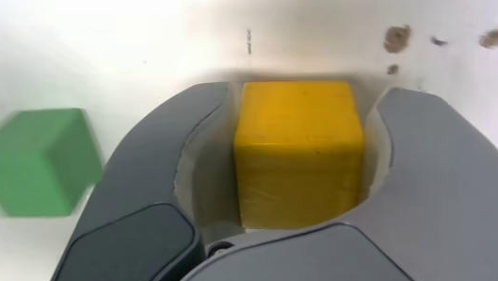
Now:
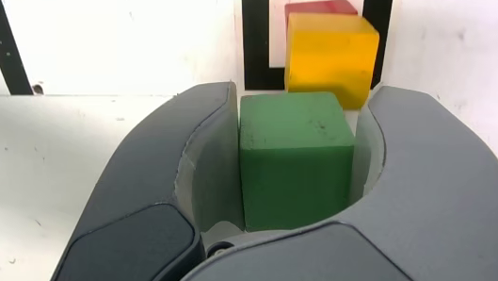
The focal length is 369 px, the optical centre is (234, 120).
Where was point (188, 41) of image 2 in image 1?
out of view
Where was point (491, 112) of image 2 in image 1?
out of view
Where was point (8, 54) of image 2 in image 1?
out of view
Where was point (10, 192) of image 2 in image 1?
out of view
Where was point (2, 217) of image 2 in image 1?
out of view
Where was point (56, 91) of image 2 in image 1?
out of view
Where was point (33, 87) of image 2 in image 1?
out of view
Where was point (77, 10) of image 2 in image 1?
out of view
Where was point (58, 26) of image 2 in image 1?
out of view
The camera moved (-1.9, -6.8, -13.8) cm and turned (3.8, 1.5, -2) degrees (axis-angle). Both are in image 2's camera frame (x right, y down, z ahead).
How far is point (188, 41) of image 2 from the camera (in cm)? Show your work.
Match in image 1: out of view, so can't triangulate
Depth by eye ≈ 26.0 cm
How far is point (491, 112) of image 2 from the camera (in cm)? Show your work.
Match in image 1: out of view, so can't triangulate
Depth by eye ≈ 26.7 cm
